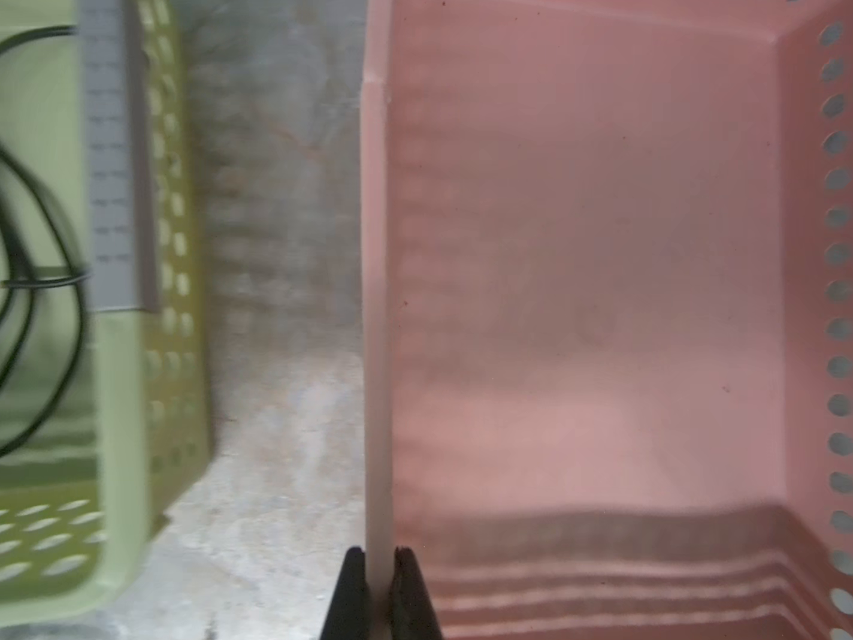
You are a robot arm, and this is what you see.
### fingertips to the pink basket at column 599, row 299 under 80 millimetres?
No.

